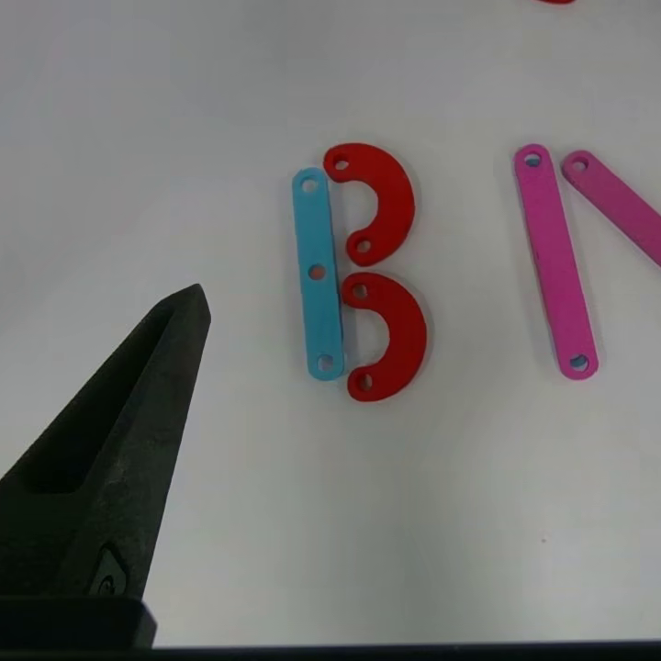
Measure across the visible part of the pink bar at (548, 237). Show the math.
True size ~ 13.2 cm
Opposite edges: (527, 145), (582, 378)
Size in pixels = sqrt((582 - 527)**2 + (378 - 145)**2) = 239 px
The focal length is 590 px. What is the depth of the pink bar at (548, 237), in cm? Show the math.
Depth = focal length * true size / size in pixels = 590 * 13.2 / 239 = 32.6 cm
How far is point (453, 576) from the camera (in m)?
0.311
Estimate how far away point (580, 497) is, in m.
0.309
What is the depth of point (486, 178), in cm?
33.7
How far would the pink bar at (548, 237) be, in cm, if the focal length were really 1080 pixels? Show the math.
Depth = focal length * true size / size in pixels = 1080 * 13.2 / 239 = 59.6 cm
